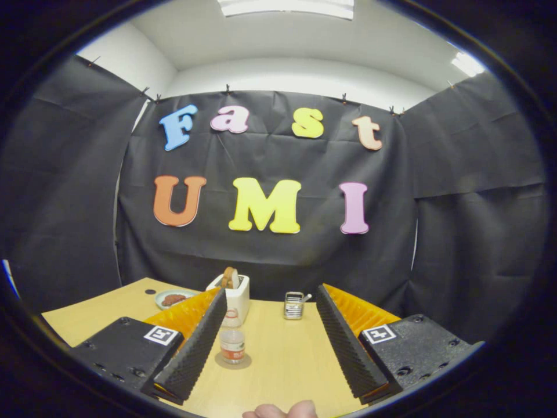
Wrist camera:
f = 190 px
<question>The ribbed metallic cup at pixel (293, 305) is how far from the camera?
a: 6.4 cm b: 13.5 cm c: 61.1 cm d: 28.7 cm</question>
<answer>c</answer>
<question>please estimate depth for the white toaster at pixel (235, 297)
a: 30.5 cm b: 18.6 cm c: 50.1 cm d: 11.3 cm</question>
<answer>c</answer>
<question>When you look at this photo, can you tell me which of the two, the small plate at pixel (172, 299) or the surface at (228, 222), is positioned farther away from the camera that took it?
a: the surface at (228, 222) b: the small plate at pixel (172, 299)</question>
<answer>a</answer>
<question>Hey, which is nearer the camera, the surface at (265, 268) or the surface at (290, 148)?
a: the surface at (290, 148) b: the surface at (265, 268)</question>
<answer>b</answer>
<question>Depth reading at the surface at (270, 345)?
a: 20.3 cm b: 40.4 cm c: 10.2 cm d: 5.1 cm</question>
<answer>b</answer>
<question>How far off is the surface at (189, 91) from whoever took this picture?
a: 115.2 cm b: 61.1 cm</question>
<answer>a</answer>
